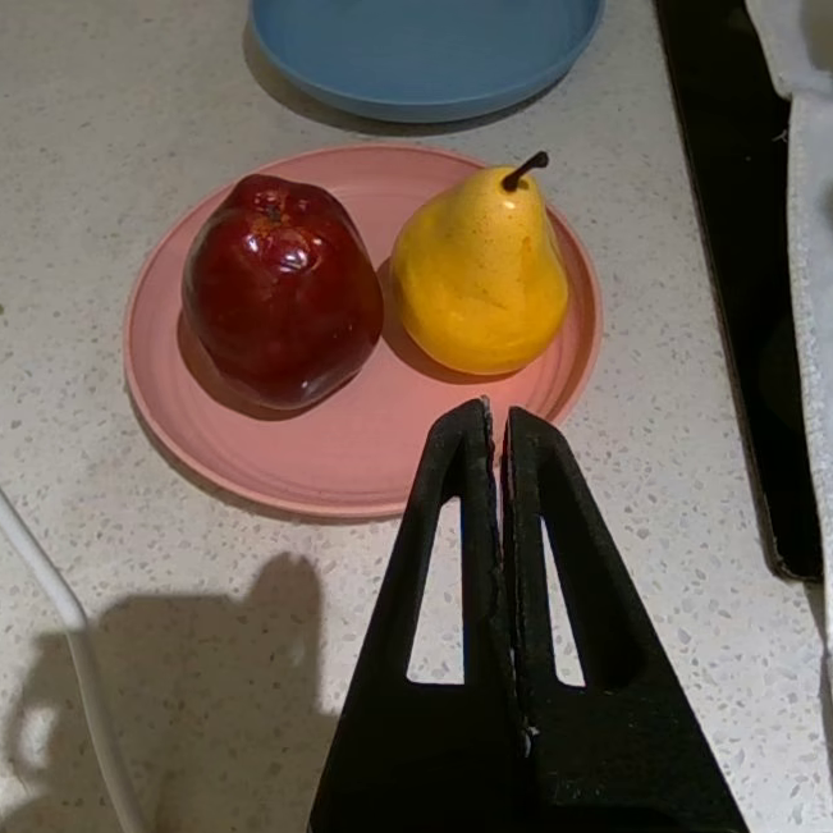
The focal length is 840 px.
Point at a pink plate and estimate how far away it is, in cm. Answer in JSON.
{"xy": [320, 462], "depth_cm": 33.2}
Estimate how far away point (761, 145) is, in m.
0.40
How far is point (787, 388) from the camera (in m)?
0.33
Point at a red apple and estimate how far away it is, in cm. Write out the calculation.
Location: (280, 285)
Edges: (223, 202), (343, 382)
Apparent size = √((343 - 223)² + (382 - 202)²) = 216 px
Physical size ≈ 7.7 cm
Distance from the camera = focal length × physical size / apparent size = 840 × 7.7 / 216 = 29.9 cm
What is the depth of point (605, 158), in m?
0.41
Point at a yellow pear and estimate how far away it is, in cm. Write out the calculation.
Location: (480, 279)
Edges: (463, 182), (495, 374)
Apparent size = √((495 - 463)² + (374 - 182)²) = 195 px
Physical size ≈ 7.3 cm
Distance from the camera = focal length × physical size / apparent size = 840 × 7.3 / 195 = 31.4 cm
